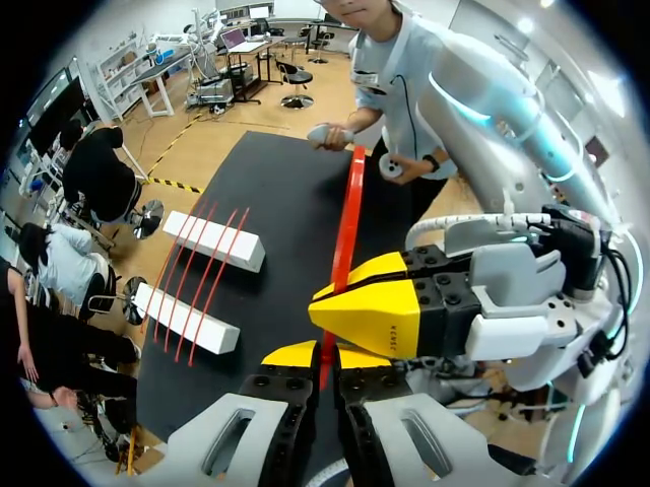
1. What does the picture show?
Robot grippers with yellow tips hold a long red strip over a dark table with white blocks and thin red sticks, while a person stands at the far end and others sit nearby in a lab.
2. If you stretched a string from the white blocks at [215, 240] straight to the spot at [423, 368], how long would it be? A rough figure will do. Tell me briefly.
Just about 125 centimetres.
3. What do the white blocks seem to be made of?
They look like they're made of foam.
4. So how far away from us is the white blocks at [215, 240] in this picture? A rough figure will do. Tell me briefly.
Approximately 45 centimetres.
